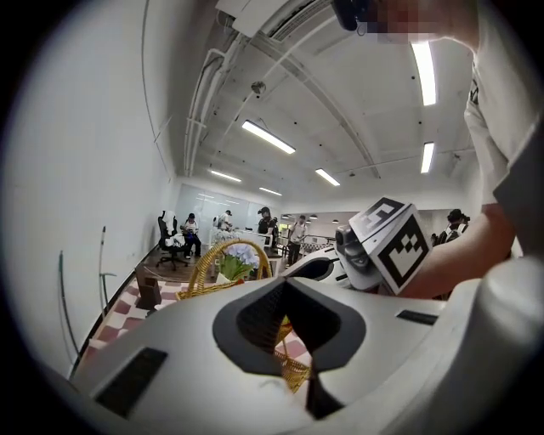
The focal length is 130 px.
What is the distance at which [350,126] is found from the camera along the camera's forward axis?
1.859 metres

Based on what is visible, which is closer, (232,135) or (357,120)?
(357,120)

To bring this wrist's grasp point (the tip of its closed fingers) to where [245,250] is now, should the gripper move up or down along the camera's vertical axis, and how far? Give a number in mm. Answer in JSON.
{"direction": "down", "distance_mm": 56}

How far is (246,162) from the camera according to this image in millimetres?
3787

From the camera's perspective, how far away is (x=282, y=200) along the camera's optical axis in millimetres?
5237

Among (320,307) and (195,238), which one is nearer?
(320,307)

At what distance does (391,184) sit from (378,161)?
95.1 centimetres

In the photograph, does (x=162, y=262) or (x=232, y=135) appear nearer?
(x=162, y=262)

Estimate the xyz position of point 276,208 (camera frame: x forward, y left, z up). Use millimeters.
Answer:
(5123, 77, 235)

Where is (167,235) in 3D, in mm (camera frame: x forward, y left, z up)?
(2049, 2198, -422)

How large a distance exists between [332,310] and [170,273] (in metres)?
2.747

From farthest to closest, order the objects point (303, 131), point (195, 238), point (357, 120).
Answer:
point (195, 238) → point (303, 131) → point (357, 120)

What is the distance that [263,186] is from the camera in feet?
15.820

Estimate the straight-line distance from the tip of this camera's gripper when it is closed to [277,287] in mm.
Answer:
26

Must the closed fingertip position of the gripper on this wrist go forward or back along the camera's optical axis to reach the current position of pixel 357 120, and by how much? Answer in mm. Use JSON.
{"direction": "forward", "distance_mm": 1678}

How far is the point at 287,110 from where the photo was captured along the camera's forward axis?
6.413ft

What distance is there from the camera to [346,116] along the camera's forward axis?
1796 mm

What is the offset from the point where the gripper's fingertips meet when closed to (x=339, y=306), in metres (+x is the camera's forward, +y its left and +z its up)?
(-0.053, -0.025, 0.003)

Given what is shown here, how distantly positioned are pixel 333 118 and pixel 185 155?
335.2cm

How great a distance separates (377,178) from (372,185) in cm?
26.7

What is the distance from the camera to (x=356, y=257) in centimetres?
12.2

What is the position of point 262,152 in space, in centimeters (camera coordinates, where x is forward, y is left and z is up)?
(324.3, 44.1, 166.8)

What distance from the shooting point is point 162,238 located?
1.909m

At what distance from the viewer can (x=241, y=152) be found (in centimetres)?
332.7

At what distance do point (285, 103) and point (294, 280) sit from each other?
261.7 centimetres

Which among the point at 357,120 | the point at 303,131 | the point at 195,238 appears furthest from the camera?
the point at 195,238

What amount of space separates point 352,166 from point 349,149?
655 millimetres
